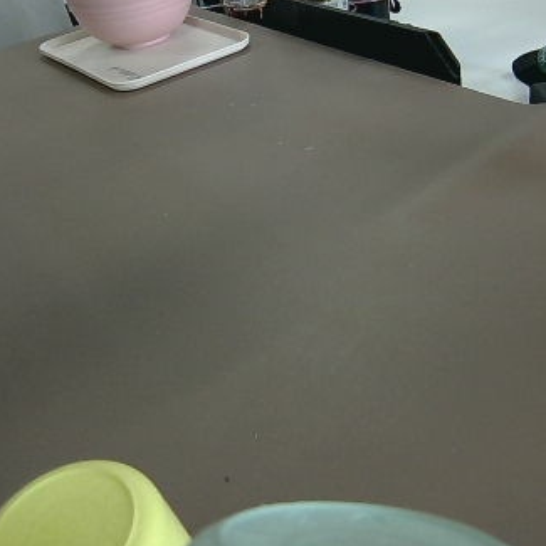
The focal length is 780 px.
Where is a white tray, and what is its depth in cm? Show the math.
Pixel: (199, 42)
Opposite edges: (65, 64), (246, 42)
Apparent span = √((246 - 65)² + (64 - 42)²) = 182 px
Physical span ≈ 26.5 cm
Distance = focal length × physical span / apparent span = 780 × 26.5 / 182 = 113.6 cm
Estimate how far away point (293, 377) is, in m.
0.494
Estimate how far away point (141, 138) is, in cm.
86.8
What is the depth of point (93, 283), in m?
0.623
